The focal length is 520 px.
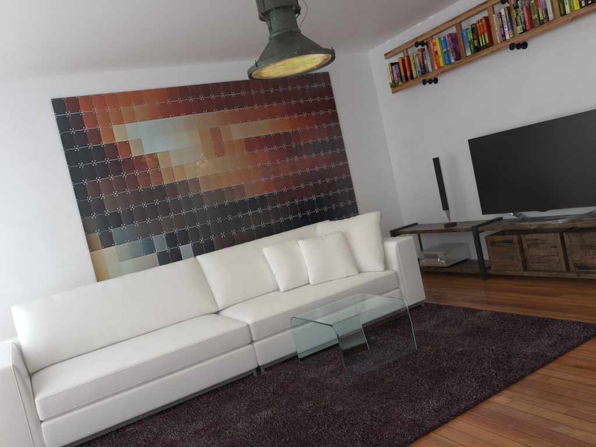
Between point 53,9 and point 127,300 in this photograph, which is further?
point 127,300

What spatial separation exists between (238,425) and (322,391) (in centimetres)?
51

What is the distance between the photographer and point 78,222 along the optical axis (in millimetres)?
4276

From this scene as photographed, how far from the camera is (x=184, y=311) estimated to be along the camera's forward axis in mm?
3757

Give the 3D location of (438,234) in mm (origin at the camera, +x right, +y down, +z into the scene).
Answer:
(1508, 116, 5539)

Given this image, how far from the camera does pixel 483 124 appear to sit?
4731 millimetres

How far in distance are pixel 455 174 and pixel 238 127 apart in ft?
7.22

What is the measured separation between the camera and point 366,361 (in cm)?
307

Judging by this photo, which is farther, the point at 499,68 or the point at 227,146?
the point at 227,146

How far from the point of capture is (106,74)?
4433 millimetres

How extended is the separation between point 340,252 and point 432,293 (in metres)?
1.10

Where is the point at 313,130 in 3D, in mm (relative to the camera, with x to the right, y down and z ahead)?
(162, -981, 5422)

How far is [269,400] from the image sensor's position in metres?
2.99

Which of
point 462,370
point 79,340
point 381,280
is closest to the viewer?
point 462,370

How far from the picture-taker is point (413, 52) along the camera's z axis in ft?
17.3

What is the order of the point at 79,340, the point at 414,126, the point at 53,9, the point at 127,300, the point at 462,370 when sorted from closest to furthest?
the point at 462,370 → the point at 53,9 → the point at 79,340 → the point at 127,300 → the point at 414,126

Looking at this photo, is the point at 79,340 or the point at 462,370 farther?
the point at 79,340

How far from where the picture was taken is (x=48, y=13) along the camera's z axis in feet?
10.0

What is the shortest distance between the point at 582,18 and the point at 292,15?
221 cm

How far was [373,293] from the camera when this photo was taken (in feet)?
12.9

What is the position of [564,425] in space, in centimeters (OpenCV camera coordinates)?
(110, 83, 212)

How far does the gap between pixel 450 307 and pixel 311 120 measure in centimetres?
245

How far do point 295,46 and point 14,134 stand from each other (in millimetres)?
2454
